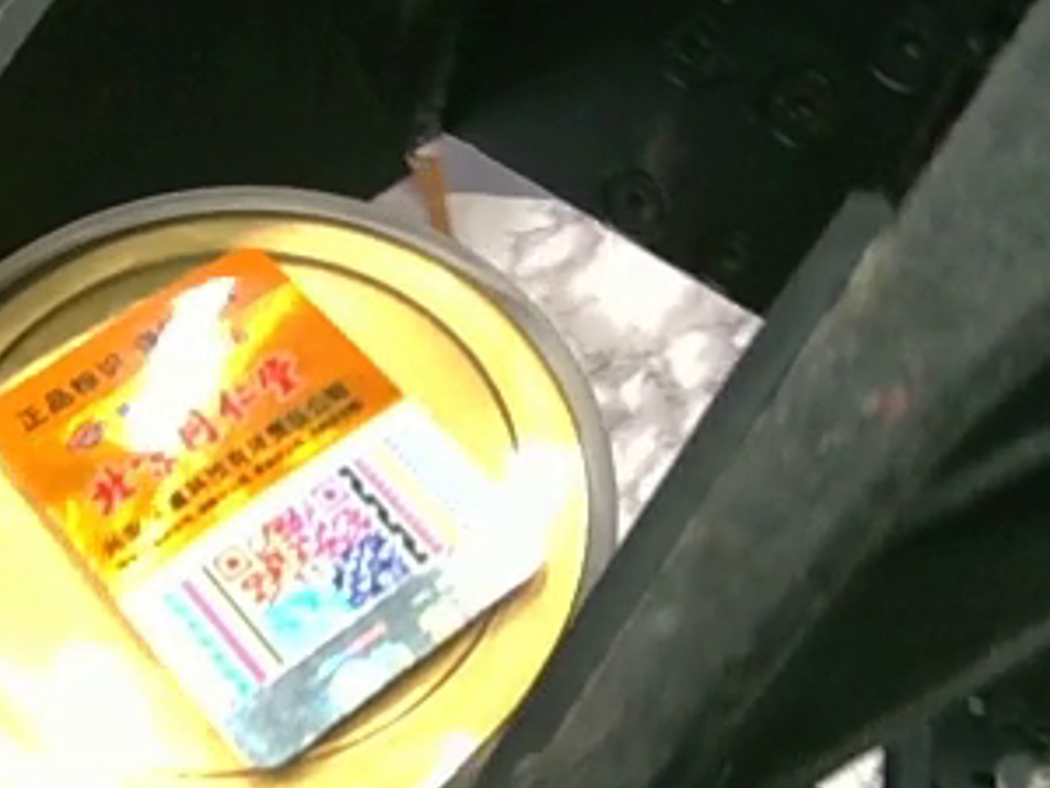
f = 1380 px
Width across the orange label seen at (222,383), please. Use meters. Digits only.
0.017
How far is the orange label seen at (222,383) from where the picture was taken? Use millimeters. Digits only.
70
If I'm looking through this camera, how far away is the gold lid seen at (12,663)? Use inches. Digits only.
2.6
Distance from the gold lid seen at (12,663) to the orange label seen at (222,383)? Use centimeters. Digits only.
1.7
